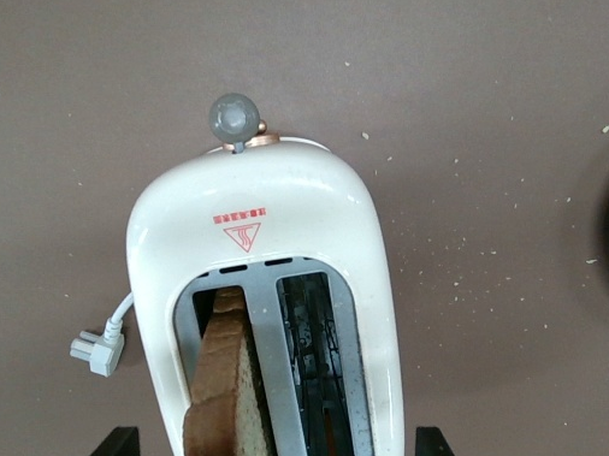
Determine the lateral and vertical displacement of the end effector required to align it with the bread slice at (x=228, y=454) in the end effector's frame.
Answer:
left: 20 millimeters, then down: 11 millimeters
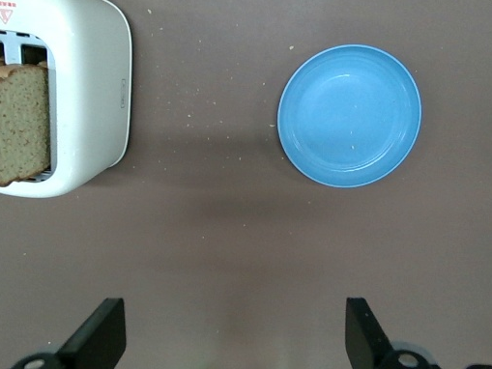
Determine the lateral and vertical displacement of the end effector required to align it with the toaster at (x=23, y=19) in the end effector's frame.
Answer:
left: 213 millimeters, then up: 182 millimeters
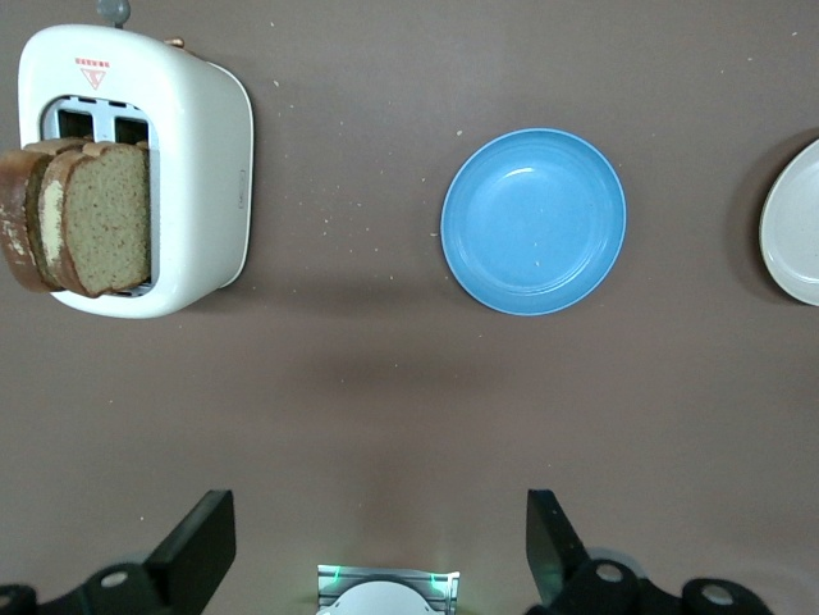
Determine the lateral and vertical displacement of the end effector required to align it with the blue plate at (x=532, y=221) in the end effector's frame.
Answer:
right: 141 millimeters, then up: 130 millimeters
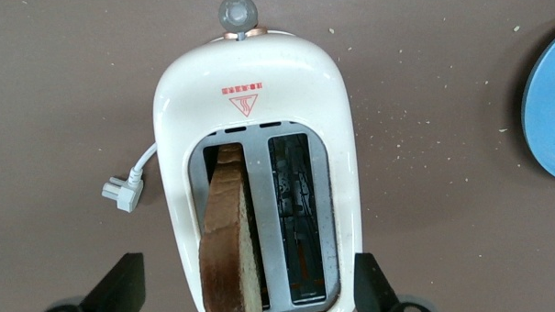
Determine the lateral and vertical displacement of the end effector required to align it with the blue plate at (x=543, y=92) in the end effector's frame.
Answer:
right: 301 millimeters, then up: 79 millimeters
